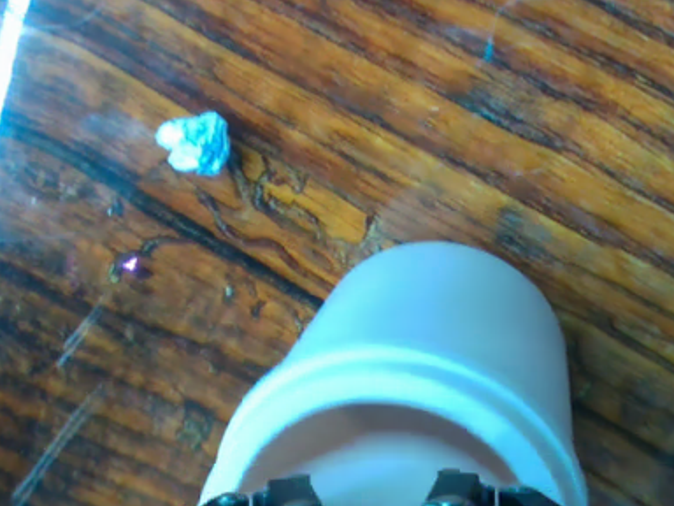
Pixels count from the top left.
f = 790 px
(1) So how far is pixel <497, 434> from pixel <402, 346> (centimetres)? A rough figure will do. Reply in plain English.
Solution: The straight-line distance between pixel <497, 434> and pixel <402, 346> is 4 centimetres.
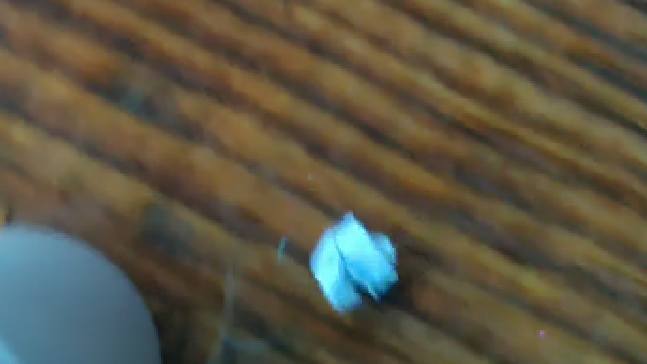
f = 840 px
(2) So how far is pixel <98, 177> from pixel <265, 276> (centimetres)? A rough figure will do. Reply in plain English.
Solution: The straight-line distance between pixel <98, 177> and pixel <265, 276> is 9 centimetres.
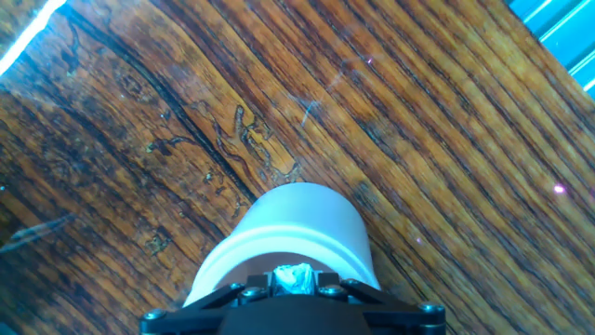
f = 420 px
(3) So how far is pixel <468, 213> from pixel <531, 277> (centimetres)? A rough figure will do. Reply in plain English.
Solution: The straight-line distance between pixel <468, 213> and pixel <531, 277> is 9 centimetres.
